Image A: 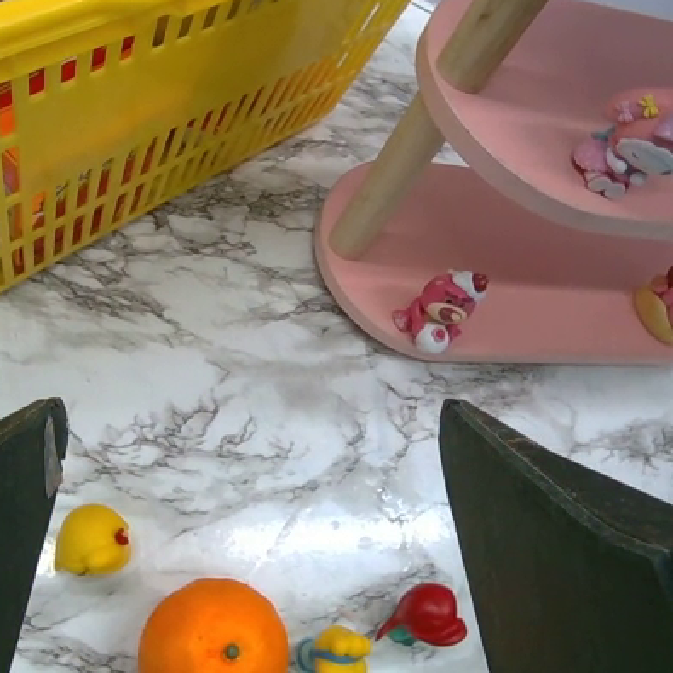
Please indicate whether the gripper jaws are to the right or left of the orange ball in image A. right
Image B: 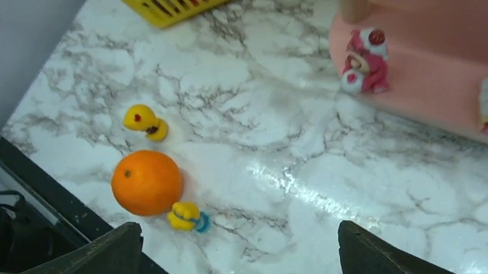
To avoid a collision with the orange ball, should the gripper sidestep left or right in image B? right
